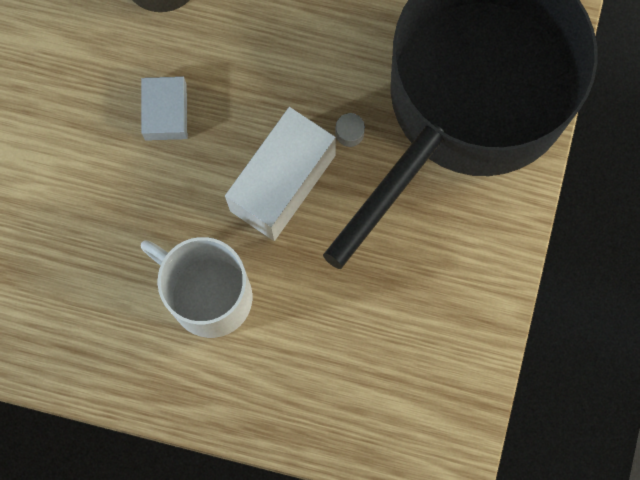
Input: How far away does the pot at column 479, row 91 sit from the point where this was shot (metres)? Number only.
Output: 1.37
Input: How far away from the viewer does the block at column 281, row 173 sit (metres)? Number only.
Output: 1.29
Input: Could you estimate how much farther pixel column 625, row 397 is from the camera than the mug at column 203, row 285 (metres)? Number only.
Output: 0.68
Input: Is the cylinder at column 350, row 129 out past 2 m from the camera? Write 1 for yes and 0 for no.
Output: 0
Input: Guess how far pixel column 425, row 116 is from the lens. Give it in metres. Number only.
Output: 1.37
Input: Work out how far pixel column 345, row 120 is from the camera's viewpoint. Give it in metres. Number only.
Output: 1.35
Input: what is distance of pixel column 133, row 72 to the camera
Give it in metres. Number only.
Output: 1.38
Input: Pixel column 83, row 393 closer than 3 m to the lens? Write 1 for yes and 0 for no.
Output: 1
